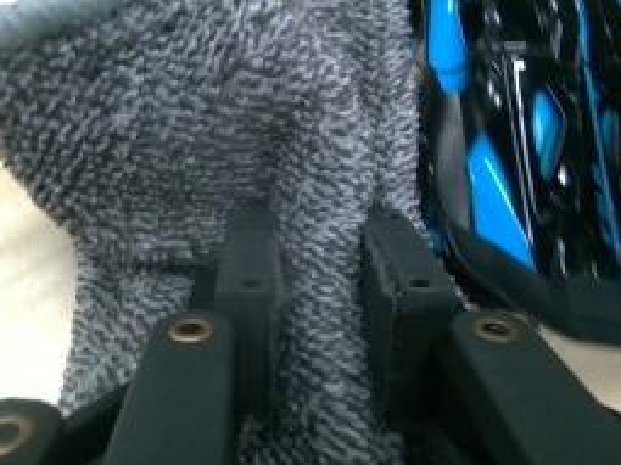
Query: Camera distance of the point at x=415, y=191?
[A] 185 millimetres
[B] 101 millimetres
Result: [B]
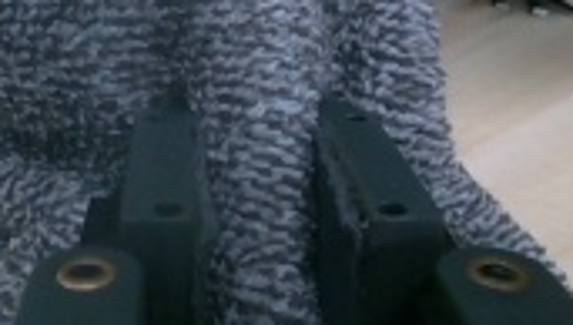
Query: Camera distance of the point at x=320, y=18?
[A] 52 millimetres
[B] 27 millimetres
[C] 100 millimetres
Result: [C]
